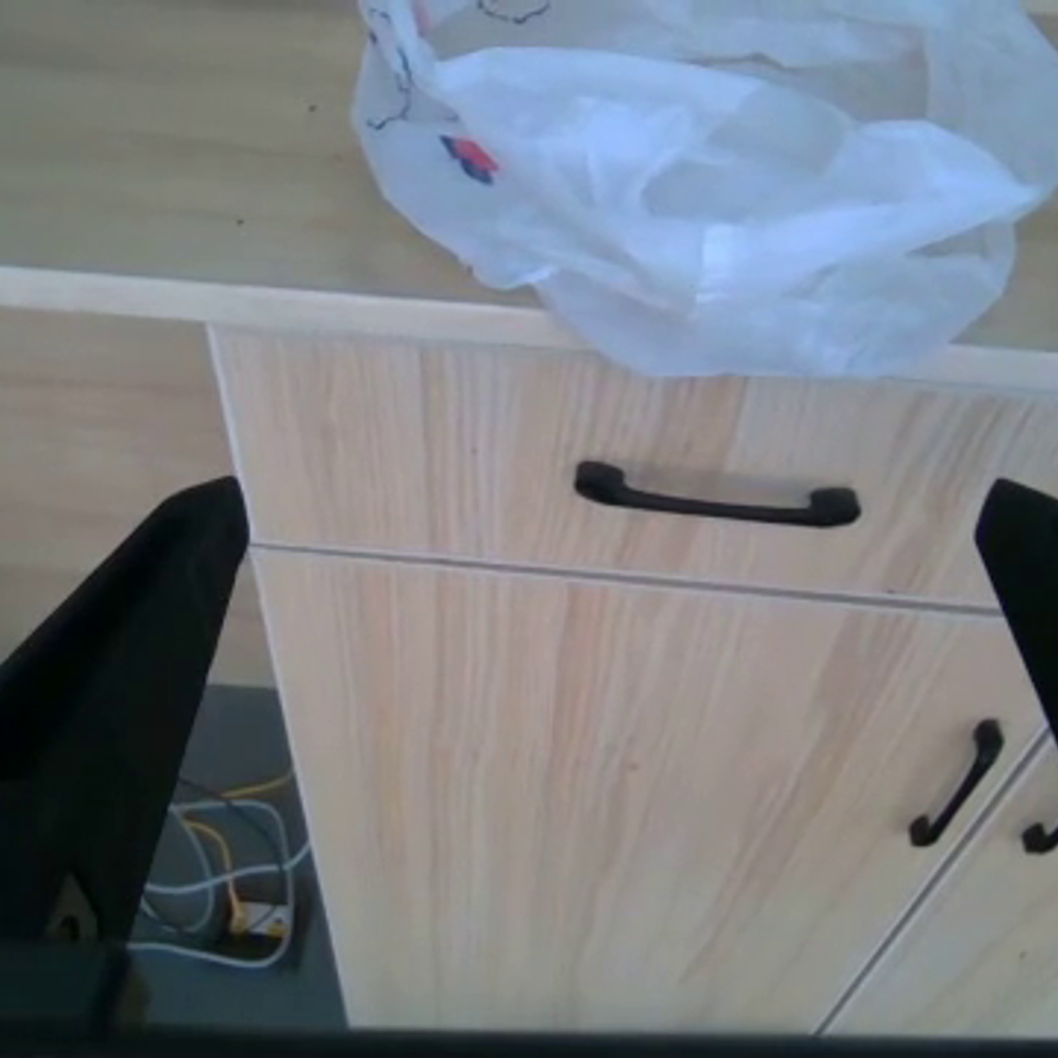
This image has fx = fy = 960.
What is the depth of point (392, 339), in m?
0.390
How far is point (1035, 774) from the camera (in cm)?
57.7
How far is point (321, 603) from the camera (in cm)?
50.8
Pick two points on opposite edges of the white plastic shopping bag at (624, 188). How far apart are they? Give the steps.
True span ≈ 23.7 cm
Edges: (383, 188), (1050, 188)
Span in the image = 1050 − 383 = 667 px
